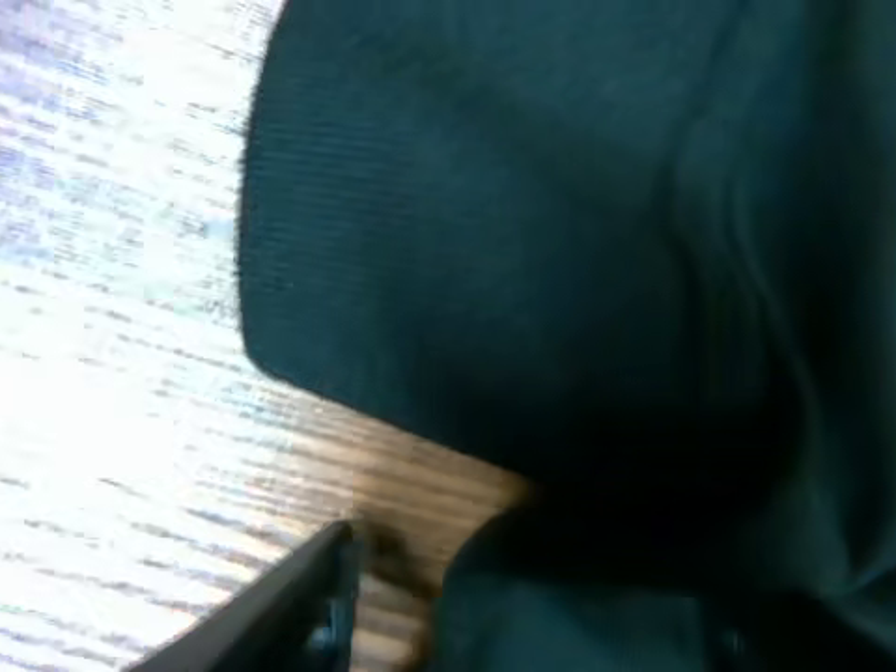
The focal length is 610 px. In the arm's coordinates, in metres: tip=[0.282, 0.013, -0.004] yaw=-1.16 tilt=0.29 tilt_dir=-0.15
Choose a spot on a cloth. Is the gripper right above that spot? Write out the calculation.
Cloth: at (691, 245)
Spot straight below the gripper: (520, 525)
Gap right in the image ≈ 0.026 m
Gap up in the image ≈ 0.048 m
Image right, in the arm's axes = (cos(yaw), sin(yaw)) = (cos(-1.16), sin(-1.16)) = (0.399, -0.917)
Image up, in the arm's axes = (-sin(yaw), cos(yaw)) = (0.917, 0.399)
Move = gap right × image right + gap up × image up = 0.026 × (0.399, -0.917) + 0.048 × (0.917, 0.399) = (0.054, -0.005) m
Goal = tip + move = (0.282, 0.013) + (0.054, -0.005) = (0.336, 0.008) m
Length of the move = √(0.054² + (-0.005)²) = 0.054 m
Lined up (within 0.02 m)? 0.054 ≥ 0.02, so no
